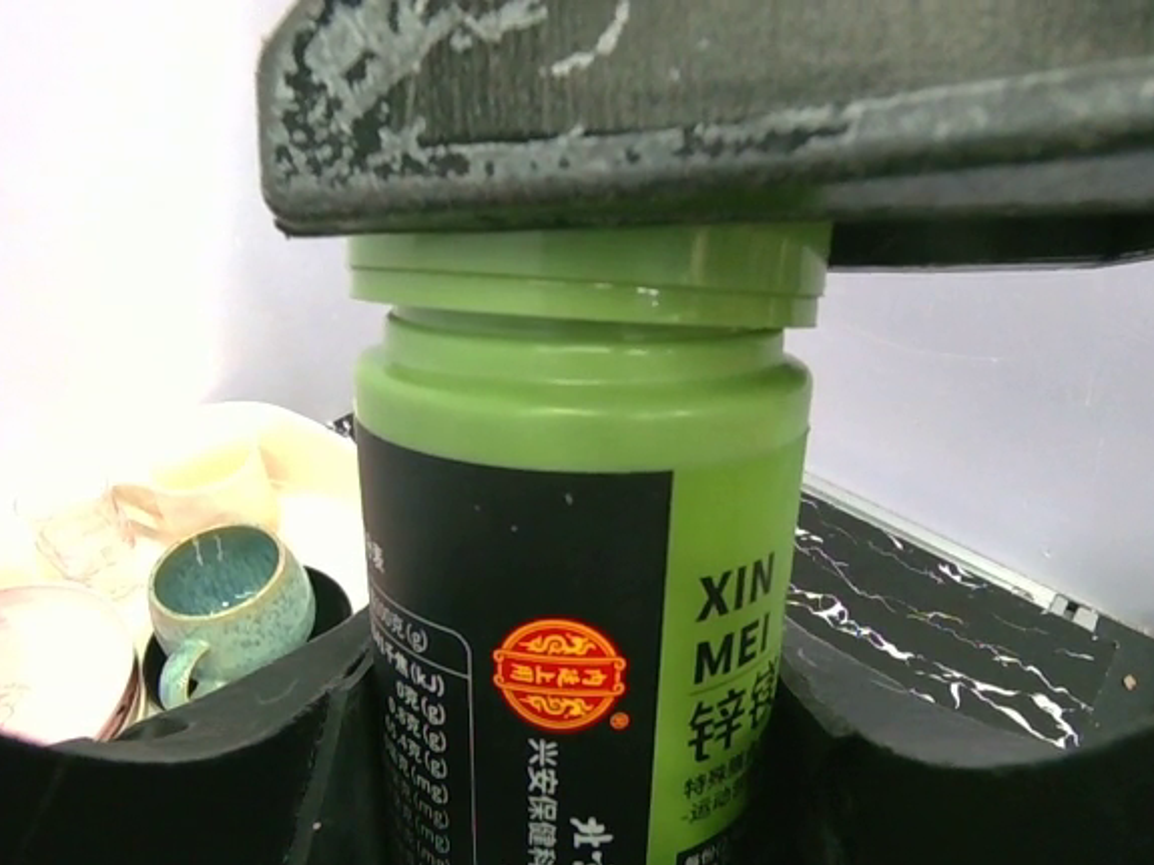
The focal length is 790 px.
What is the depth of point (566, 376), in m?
0.067
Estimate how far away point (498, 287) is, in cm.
6.6
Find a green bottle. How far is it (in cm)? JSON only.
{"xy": [585, 400], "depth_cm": 6.7}
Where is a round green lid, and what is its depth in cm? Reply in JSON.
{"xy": [717, 275], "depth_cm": 6.6}
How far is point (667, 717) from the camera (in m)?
0.079
